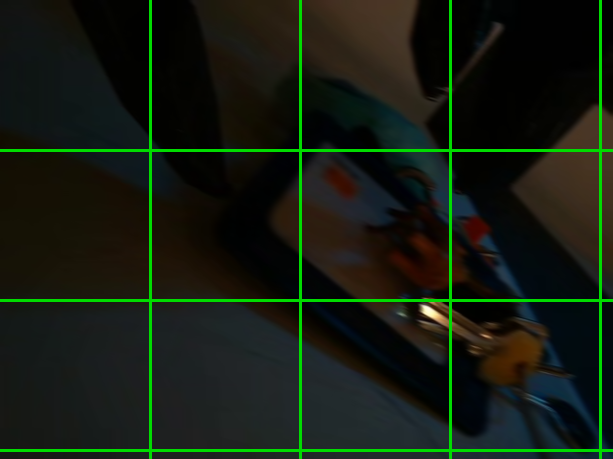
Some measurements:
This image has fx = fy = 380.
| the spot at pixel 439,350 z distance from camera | 12 cm |
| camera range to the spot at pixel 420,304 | 13 cm |
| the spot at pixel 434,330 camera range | 12 cm |
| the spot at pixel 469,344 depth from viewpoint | 13 cm |
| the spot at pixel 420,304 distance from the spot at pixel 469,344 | 2 cm |
